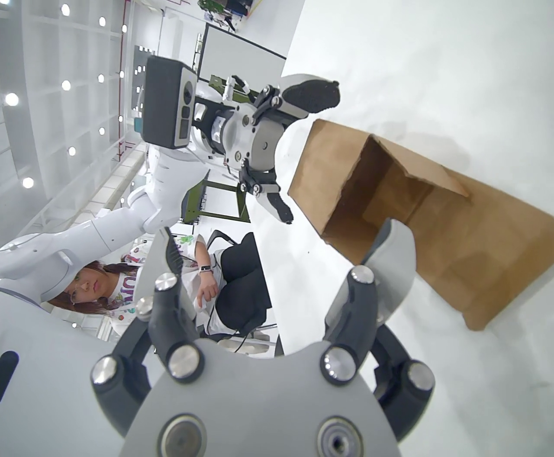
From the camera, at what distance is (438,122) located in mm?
165

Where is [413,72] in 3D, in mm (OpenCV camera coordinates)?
(141, -144, 190)

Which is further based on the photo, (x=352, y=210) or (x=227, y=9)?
(x=227, y=9)

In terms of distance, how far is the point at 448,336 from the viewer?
0.139 meters

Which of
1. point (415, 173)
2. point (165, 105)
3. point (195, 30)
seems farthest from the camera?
point (195, 30)

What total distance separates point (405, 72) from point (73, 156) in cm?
695.4

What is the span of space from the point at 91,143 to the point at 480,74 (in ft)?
24.421

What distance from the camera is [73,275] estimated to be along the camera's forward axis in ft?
1.497

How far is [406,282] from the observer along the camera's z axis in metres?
0.077

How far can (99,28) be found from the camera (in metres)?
4.428

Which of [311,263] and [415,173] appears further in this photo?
[311,263]

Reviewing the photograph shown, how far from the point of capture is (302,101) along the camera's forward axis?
185 millimetres

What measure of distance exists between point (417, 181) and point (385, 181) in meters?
0.032

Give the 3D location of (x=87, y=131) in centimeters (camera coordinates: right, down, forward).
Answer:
(-472.3, -226.4, 511.9)

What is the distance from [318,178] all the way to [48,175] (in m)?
6.425

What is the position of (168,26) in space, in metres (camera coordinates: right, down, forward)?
(-2.479, -4.711, 4.732)

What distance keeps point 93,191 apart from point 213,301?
6610 millimetres

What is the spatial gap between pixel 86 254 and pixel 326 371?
590mm

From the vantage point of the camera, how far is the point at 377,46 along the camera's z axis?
236mm

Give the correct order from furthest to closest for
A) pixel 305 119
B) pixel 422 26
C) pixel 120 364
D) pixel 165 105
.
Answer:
pixel 305 119
pixel 422 26
pixel 165 105
pixel 120 364

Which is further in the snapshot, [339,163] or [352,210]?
[352,210]

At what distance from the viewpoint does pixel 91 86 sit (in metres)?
4.816

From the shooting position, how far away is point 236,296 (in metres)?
0.832
